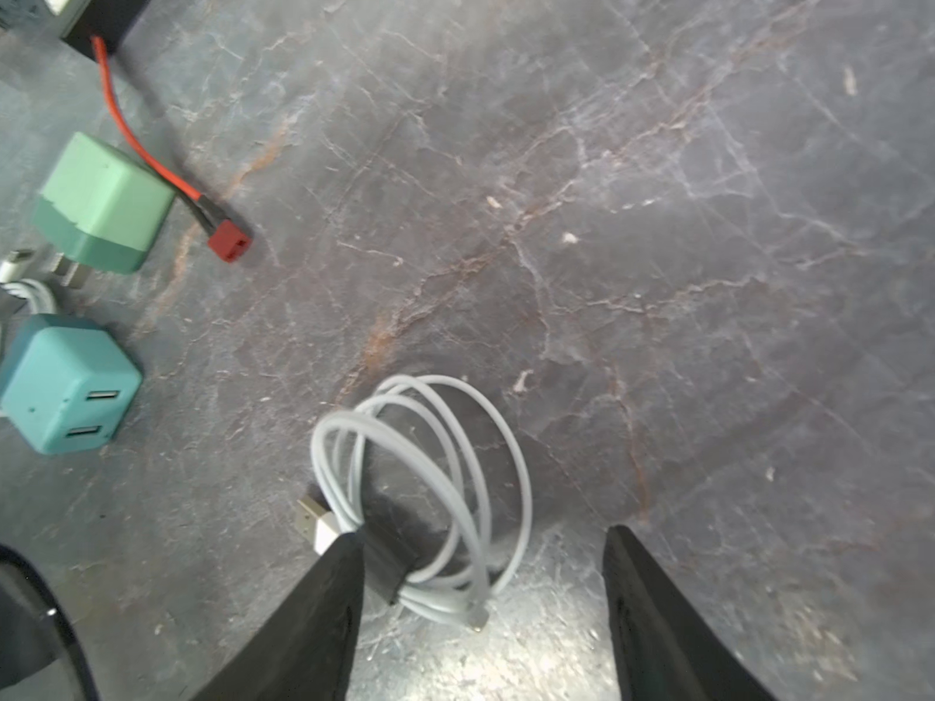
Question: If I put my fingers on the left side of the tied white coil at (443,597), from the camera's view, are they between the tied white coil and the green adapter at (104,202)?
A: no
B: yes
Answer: B: yes

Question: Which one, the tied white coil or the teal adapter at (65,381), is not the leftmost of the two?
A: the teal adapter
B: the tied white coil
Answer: B: the tied white coil

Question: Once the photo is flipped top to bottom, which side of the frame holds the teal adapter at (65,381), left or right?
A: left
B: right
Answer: A: left

